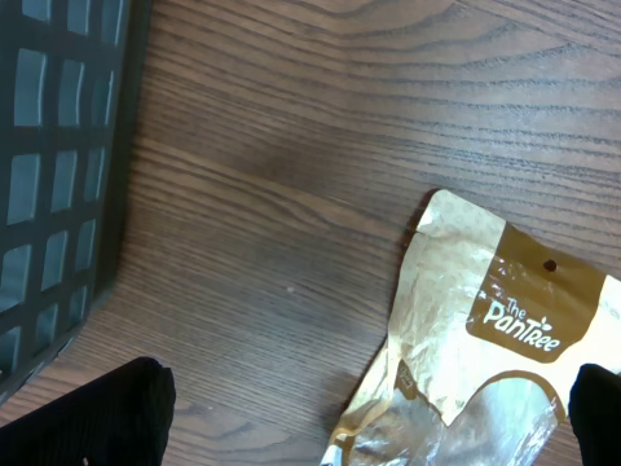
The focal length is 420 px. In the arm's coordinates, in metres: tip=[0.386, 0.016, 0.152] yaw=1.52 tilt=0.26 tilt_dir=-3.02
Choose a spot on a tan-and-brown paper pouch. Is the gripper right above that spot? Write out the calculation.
Tan-and-brown paper pouch: at (510, 315)
Where the gripper would land: (376, 239)
Error right in the picture ≈ 0.073 m
Error up in the picture ≈ -0.034 m
Picture right, in the arm's axes = (cos(yaw), sin(yaw)) = (cos(1.52), sin(1.52)) = (0.051, 0.999)
Picture up, in the arm's axes = (-sin(yaw), cos(yaw)) = (-0.999, 0.051)
Move = error right × picture right + error up × picture up = 0.073 × (0.051, 0.999) + (-0.034) × (-0.999, 0.051) = (0.038, 0.071) m
Target = tip + move = (0.386, 0.016) + (0.038, 0.071) = (0.424, 0.087) m
Distance to move = √(0.038² + 0.071²) = 0.081 m
Lined up (within 0.02 m)? 0.081 ≥ 0.02, so no
